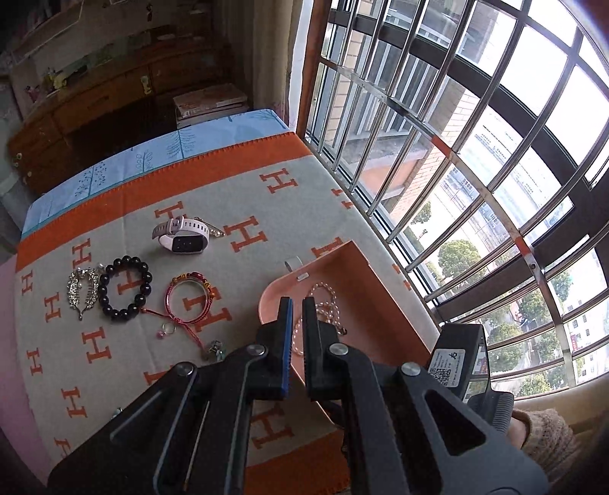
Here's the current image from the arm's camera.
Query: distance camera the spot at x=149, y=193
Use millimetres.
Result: ~340 mm
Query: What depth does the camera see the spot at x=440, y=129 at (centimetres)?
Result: ~47.7 cm
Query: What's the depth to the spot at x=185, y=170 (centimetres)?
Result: ~37.5 cm
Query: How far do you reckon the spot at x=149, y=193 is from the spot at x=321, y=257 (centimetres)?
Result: ~31.0 cm
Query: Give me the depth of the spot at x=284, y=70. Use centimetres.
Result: ~63.1 cm
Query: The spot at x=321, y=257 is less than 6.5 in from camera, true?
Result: no
